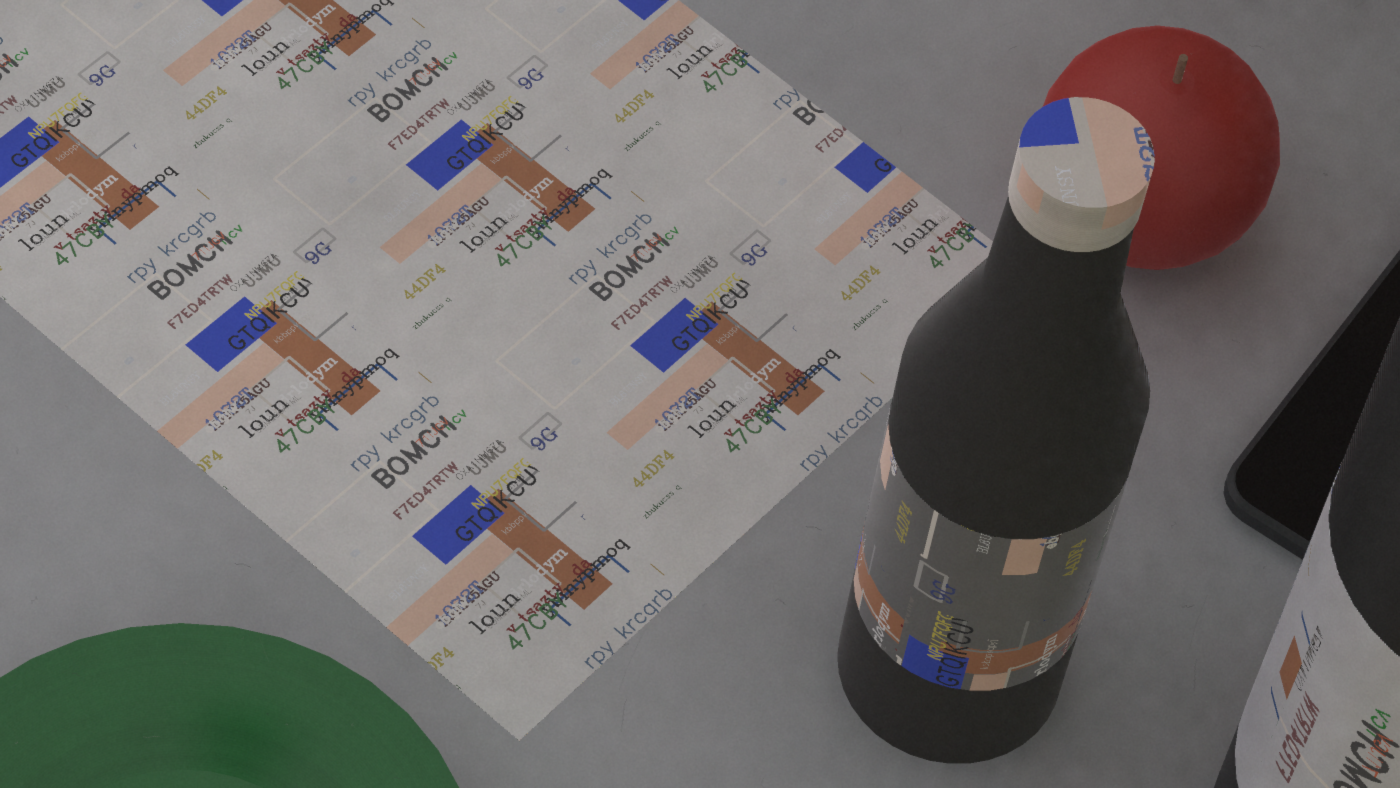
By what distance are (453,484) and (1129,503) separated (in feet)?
0.604

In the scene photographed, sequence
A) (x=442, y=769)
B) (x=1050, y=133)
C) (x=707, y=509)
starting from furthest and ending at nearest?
(x=707, y=509), (x=442, y=769), (x=1050, y=133)

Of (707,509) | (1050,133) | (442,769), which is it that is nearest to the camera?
(1050,133)

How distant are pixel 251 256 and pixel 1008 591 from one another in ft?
0.855

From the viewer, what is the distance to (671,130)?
3.968ft

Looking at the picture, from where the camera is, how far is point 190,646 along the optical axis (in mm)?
1084

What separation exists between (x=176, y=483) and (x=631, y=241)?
0.487ft

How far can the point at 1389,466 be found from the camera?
3.025 feet

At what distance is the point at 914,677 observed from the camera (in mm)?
1075

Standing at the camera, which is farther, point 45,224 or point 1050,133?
point 45,224

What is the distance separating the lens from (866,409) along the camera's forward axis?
1.163 m

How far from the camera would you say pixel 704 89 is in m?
1.218

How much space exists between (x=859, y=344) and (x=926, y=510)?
165 mm

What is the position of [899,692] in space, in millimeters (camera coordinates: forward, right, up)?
(1085, 51, -77)

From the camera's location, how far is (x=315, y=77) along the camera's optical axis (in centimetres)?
120.9

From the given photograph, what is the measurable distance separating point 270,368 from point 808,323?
0.491ft

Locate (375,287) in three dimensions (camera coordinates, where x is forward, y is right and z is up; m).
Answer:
(1.172, -0.090, 0.030)

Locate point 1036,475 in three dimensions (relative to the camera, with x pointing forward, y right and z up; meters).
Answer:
(0.988, 0.079, -0.019)

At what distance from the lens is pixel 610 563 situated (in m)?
1.130

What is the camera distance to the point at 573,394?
3.800 ft

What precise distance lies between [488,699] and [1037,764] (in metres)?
0.145

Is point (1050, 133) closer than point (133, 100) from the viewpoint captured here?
Yes
